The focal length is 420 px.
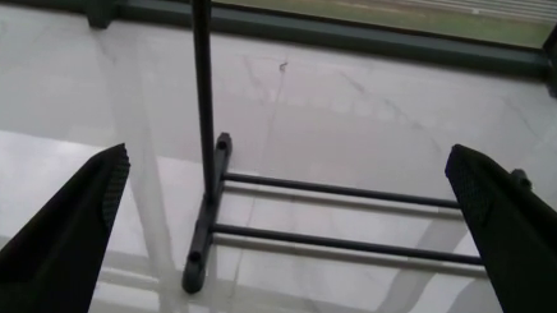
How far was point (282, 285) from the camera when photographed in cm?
80.0

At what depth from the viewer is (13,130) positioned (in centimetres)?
98.8

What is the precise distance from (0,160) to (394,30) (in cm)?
120.6

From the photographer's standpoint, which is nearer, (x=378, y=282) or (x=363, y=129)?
(x=378, y=282)

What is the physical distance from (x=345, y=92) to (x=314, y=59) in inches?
6.89

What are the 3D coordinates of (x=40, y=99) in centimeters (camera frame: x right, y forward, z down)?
(-64.4, 107.8, -15.6)

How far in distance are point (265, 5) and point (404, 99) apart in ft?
1.822

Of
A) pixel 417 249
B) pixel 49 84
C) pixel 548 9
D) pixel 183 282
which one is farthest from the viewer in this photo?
pixel 548 9

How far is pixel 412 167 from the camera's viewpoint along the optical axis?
105.7 centimetres

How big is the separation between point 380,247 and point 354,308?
13.9 centimetres

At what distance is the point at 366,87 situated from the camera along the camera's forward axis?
1261 mm

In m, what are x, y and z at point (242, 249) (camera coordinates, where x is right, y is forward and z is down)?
(-0.076, 0.842, 0.190)

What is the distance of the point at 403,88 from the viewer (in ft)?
4.183

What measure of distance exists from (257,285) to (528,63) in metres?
1.127

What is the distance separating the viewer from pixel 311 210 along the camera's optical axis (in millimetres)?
930

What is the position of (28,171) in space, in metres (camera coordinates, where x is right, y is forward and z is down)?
(-0.572, 0.908, 0.035)

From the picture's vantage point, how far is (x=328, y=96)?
121.4cm

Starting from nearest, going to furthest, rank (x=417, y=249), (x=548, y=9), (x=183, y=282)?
(x=183, y=282)
(x=417, y=249)
(x=548, y=9)

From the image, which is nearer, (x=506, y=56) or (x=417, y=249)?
(x=417, y=249)

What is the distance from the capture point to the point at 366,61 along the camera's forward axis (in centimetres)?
135.6

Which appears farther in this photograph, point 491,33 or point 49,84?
point 491,33

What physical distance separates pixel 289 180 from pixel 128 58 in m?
0.666

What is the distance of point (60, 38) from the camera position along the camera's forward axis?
127.0 cm
